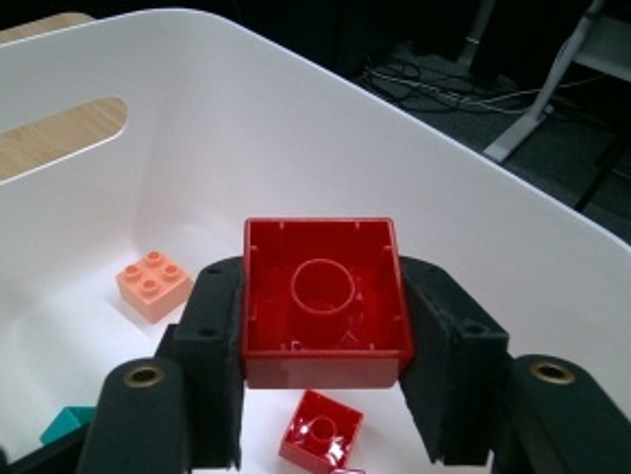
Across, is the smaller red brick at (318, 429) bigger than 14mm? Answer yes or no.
yes
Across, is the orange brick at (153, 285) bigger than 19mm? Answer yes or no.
yes
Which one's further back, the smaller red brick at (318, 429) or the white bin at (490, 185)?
the smaller red brick
